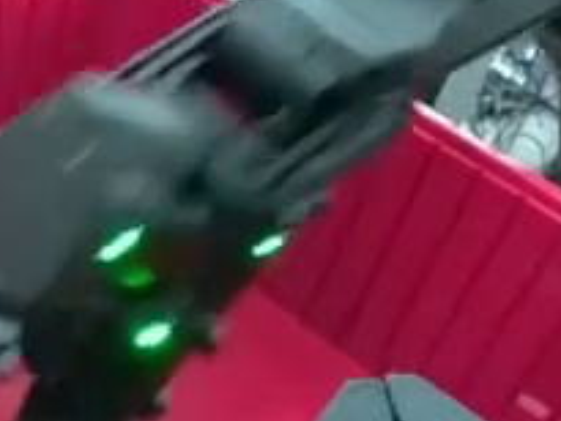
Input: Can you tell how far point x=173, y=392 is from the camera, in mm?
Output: I'd say 577 millimeters.
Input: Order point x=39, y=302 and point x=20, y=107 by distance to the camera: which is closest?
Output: I'd say point x=39, y=302.
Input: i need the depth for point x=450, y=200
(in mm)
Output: 560 millimeters or so.
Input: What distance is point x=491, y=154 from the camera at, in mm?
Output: Depth: 540 millimeters.
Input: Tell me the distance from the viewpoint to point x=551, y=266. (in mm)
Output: About 532 millimeters.
